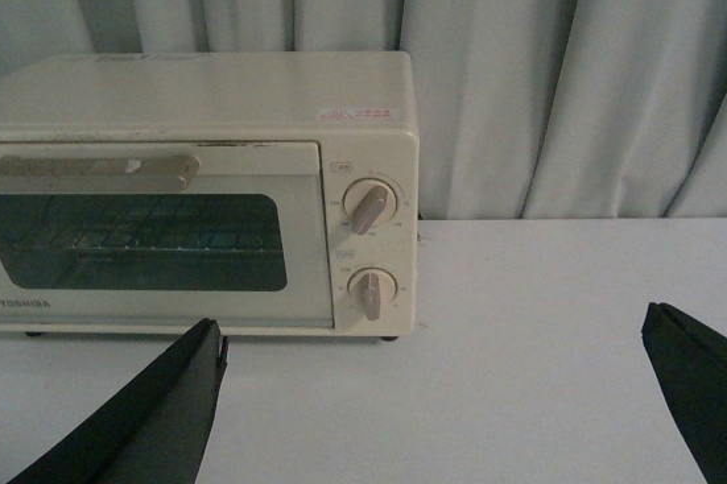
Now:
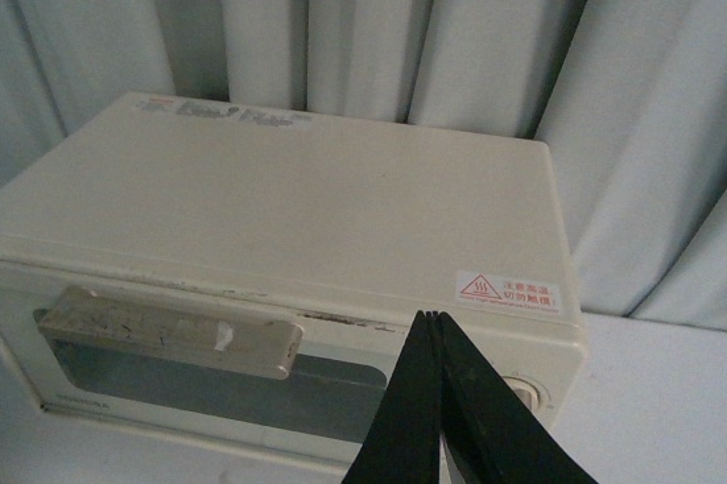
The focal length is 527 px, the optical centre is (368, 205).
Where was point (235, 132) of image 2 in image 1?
[146, 67]
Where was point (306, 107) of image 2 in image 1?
[209, 50]
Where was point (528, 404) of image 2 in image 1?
[386, 200]
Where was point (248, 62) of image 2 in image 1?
[154, 13]
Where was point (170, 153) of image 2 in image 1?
[90, 80]
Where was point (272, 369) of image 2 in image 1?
[173, 181]
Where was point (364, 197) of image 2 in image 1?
[252, 86]
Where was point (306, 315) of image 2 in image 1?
[199, 145]
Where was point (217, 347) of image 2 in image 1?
[127, 171]
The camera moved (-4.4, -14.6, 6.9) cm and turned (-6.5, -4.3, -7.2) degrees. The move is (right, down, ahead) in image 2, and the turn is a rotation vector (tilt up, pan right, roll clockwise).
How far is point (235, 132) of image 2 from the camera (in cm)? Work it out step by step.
Match in image 1: (146, 67)
Lens distortion: small
Without the rotation = (146, 67) rotated by (6.5, 4.3, 7.2) degrees = (206, -19)
Disparity in y = -19 - 132 = -151 px
Pixels from centre = -19 - 205 = -224 px
Depth = (focal length * move down - pixels from centre * move ahead) / disparity = (527 * (-14.6) - (-224) * 6.9) / (-151) = (-7694.2 - (-1545.6)) / (-151) = -6148.6 / (-151) = 40.7 cm
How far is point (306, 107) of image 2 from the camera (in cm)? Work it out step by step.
Match in image 1: (209, 50)
Lens distortion: small
Without the rotation = (209, 50) rotated by (6.5, 4.3, 7.2) degrees = (270, -31)
Disparity in y = -31 - 107 = -138 px
Pixels from centre = -31 - 205 = -236 px
Depth = (focal length * move down - pixels from centre * move ahead) / disparity = (527 * (-14.6) - (-236) * 6.9) / (-138) = (-7694.2 - (-1628.4)) / (-138) = -6065.8 / (-138) = 44.0 cm
